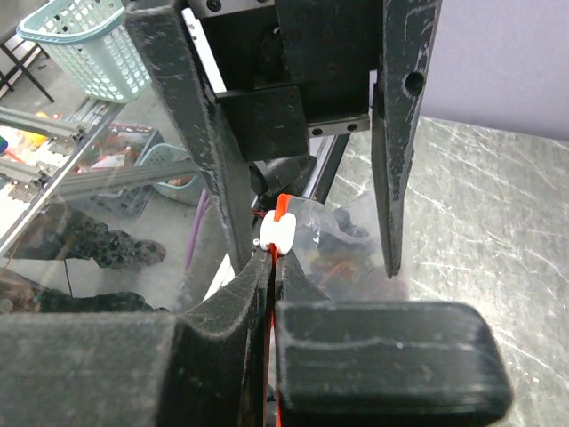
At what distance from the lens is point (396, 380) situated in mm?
30

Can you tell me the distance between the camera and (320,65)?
15.7cm

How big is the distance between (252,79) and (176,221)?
1.432 metres

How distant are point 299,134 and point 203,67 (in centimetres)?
6.1

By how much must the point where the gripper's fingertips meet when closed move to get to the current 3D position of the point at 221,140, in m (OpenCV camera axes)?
(-0.029, -0.049, 0.011)

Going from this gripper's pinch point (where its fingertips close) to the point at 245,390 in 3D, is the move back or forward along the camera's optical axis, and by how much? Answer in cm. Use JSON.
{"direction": "back", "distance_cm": 8.7}

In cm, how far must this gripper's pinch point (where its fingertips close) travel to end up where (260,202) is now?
40.3

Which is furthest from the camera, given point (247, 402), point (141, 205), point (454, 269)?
point (141, 205)

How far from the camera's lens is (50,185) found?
68.2cm

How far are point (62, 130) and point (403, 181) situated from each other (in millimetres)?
780

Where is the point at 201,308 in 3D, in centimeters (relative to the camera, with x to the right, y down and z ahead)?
(-2.2, 2.4, 8.5)

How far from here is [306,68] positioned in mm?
157

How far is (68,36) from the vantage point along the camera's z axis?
60.2cm

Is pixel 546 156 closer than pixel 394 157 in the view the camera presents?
No

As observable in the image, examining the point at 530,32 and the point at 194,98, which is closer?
the point at 194,98

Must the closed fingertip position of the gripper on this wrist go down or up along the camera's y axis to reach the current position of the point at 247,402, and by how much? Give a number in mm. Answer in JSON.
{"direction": "down", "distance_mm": 20}

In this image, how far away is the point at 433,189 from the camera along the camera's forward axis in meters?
0.573

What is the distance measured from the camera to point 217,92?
171 millimetres

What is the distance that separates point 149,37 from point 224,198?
0.069 m

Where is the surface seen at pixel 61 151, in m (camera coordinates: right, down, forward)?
(-0.473, -0.122, 0.713)

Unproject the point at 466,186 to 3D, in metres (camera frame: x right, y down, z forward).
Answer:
(0.286, -0.040, 0.568)

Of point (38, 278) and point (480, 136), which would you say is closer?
point (480, 136)

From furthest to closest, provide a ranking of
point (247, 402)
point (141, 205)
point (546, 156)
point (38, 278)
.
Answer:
1. point (141, 205)
2. point (38, 278)
3. point (546, 156)
4. point (247, 402)

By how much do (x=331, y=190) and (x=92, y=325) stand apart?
0.570 meters

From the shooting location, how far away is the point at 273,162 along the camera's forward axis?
1.515 ft

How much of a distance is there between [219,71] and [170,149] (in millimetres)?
1510

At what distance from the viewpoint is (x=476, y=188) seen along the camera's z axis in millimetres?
564
